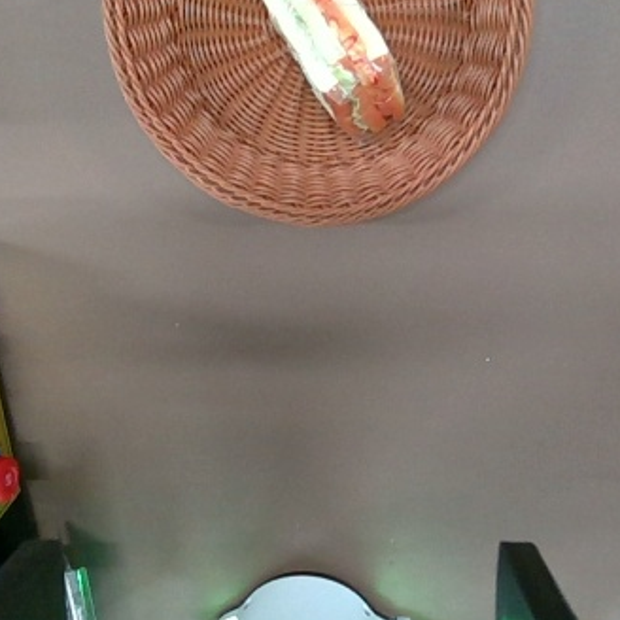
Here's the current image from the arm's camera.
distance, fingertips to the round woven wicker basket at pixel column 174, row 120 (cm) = 44.4
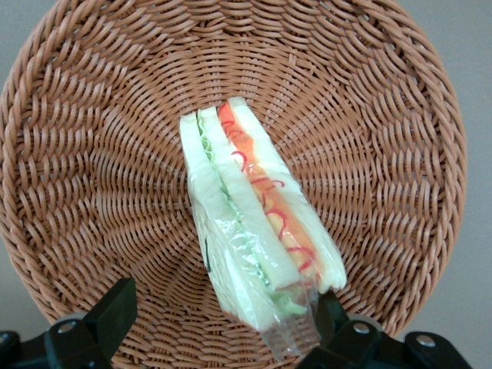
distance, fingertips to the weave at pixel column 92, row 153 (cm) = 14.9
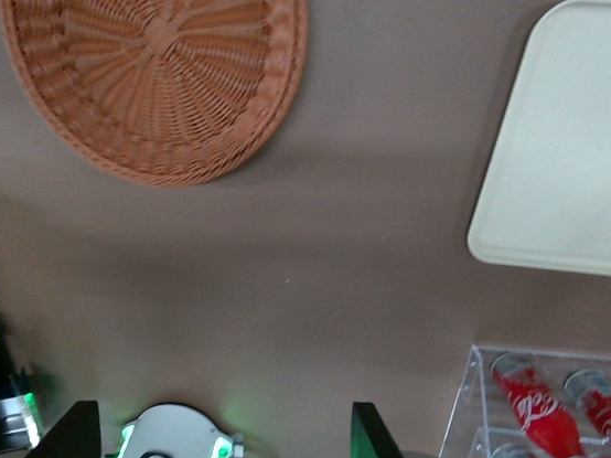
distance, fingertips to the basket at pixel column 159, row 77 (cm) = 40.1
